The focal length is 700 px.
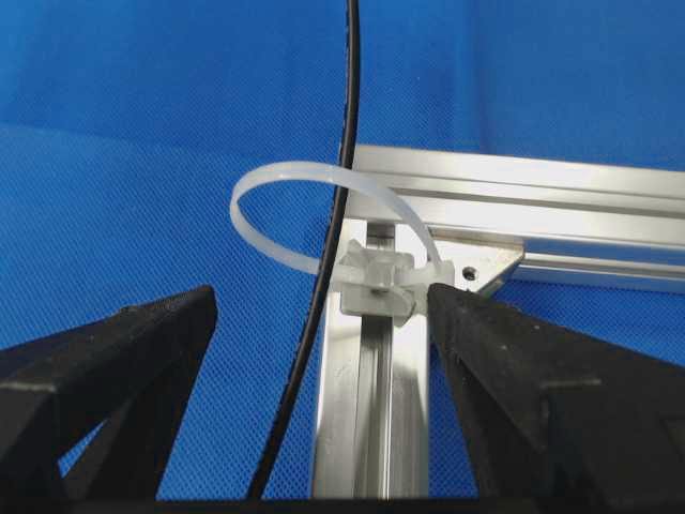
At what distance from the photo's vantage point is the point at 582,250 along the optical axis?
0.691 ft

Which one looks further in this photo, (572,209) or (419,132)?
(419,132)

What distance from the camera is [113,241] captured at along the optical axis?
23.1 cm

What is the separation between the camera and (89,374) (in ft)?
0.302

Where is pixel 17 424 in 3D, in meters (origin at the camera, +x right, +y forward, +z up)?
(-0.035, 0.076, -0.017)

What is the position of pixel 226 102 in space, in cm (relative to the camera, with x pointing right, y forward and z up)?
(-4.3, 26.6, 6.3)

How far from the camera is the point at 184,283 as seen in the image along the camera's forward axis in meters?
0.225

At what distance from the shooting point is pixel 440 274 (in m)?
0.185

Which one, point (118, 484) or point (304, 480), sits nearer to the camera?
point (118, 484)

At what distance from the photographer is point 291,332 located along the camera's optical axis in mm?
219

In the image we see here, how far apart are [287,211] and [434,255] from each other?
75mm

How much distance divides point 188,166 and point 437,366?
11.2 cm

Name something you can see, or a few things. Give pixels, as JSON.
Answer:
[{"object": "wire", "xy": [338, 212]}]

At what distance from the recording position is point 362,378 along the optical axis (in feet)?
0.622

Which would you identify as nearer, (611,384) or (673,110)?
(611,384)

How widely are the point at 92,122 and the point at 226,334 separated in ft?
0.332

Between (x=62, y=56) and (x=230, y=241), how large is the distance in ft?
0.366

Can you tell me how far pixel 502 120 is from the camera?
270 millimetres
